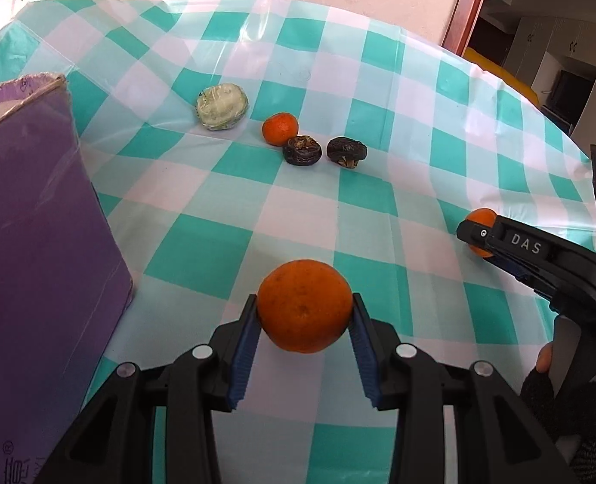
Query: Distance of the spot at (405, 209) from the lens, in centimetres? Number only.
Result: 23.5
Query: Distance of the spot at (447, 281) from the lens, in centimetres? Number only.
Result: 18.4
Query: Distance of the spot at (464, 67) from the lens, in centimetres? Number only.
Result: 27.0
